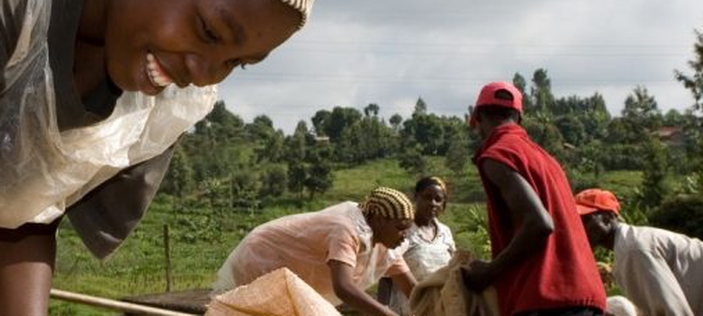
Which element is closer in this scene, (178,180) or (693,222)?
(693,222)

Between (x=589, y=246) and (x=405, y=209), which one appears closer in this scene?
(x=589, y=246)

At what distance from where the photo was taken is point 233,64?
5.03 ft

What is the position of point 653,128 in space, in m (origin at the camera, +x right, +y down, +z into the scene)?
(10.00, -1.06, 42.97)

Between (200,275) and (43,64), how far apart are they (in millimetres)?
19263

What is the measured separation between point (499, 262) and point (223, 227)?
22.5 meters

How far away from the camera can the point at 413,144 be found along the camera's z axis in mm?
44372

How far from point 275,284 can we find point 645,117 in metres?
49.9

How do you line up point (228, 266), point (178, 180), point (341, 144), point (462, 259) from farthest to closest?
point (341, 144), point (178, 180), point (228, 266), point (462, 259)

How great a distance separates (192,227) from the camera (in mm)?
26469

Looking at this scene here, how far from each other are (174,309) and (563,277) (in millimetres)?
3958

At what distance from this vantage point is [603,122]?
63097 mm

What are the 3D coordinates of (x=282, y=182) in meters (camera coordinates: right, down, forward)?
(-1.83, 0.64, 32.21)

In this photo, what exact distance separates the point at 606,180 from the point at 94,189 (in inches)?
1492

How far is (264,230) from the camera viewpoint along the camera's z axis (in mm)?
6384

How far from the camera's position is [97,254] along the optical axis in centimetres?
198

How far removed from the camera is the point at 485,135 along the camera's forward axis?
4.66m

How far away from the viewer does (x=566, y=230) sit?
4317mm

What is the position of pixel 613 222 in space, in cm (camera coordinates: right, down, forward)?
(110, 27, 545)

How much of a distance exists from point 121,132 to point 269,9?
0.42 meters

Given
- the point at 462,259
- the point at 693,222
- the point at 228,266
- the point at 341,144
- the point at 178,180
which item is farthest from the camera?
the point at 341,144

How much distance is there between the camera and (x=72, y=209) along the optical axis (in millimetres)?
1927
